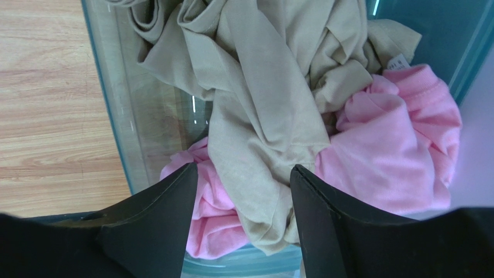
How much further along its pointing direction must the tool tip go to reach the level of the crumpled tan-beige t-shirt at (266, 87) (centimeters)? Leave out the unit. 5.4
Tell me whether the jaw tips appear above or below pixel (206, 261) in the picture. above
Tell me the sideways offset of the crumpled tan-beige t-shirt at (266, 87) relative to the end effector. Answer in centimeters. right: 1.6
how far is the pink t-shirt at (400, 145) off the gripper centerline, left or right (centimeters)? right: 11.5
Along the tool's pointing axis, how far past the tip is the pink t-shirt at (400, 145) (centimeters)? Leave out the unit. 2.9
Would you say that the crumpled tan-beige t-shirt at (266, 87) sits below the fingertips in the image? no
